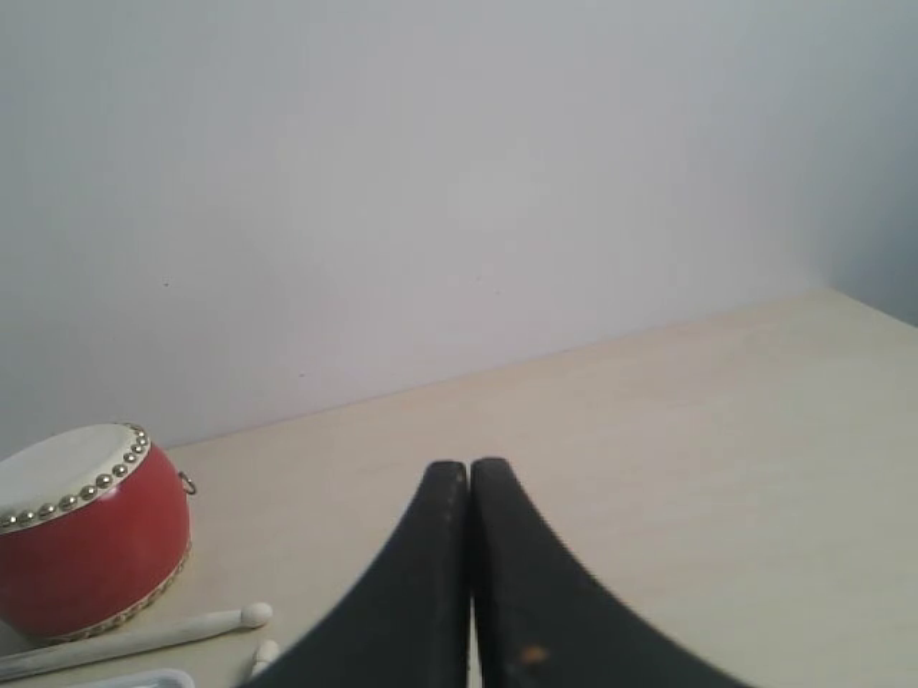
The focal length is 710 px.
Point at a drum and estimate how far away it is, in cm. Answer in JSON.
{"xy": [86, 531], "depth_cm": 44.4}
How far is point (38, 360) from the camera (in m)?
0.65
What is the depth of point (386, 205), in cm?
62.8
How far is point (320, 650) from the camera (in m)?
0.07
